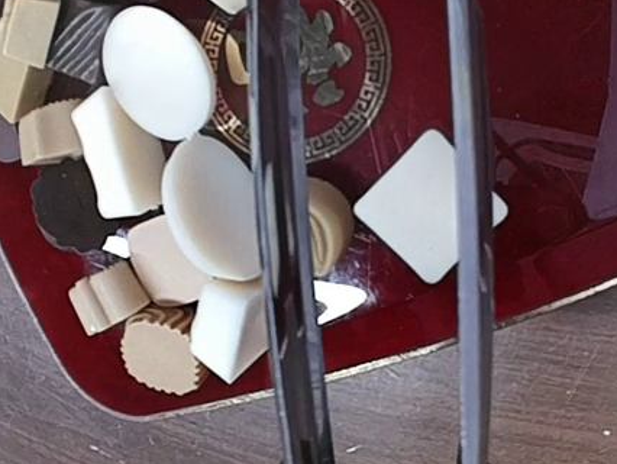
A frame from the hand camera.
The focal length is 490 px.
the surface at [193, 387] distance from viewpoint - 14.4 cm
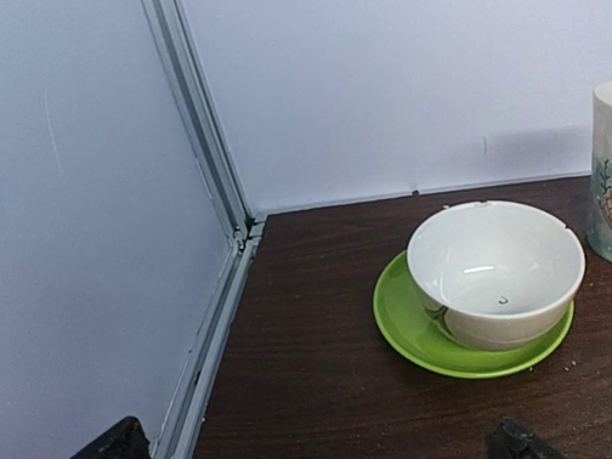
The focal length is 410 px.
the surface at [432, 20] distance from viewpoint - 37.3 cm
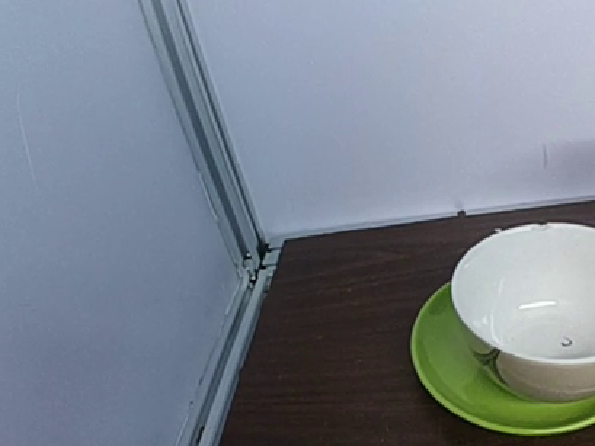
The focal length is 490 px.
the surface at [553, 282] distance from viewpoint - 27.6 cm
